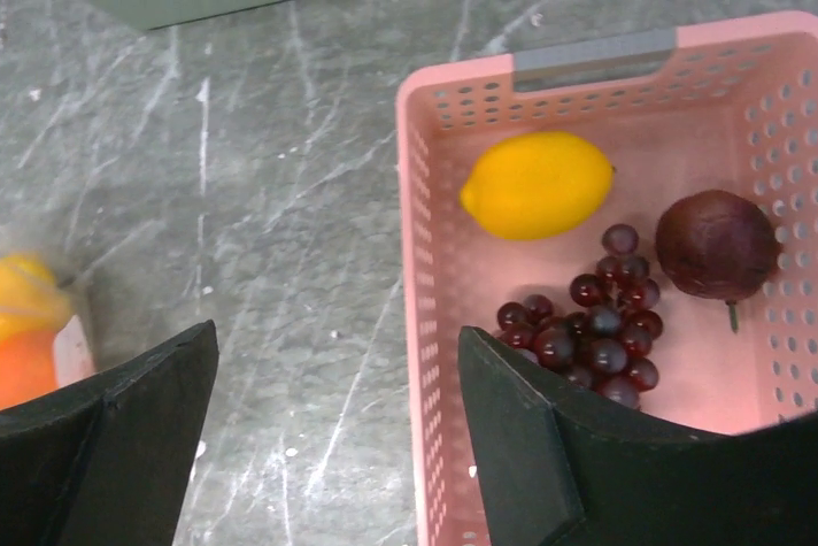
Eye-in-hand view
With y measured upward from the image's bottom edge, which of the orange ball seen at (14,378) or the dark round fruit seen at (620,238) comes first when sorting by y ascending?
the orange ball

If the photo were flipped upside down, which of the orange ball seen at (14,378) or the dark round fruit seen at (620,238) would end up nearer the top edge?
the orange ball

Which direction, left or right, would a camera pan that heads toward the dark round fruit seen at (620,238)?
right

Moving the orange ball seen at (14,378) away from the photo's centre by pulling: which side is the puller on, right or left?
left

Viewed from the camera, which direction does the lemon seen at (539,183) move if it trades places with the yellow pepper seen at (12,298): left or right?
left

If I poke the left side of the lemon seen at (539,183), as seen in the image, does it move closer to the orange ball seen at (14,378)?
no

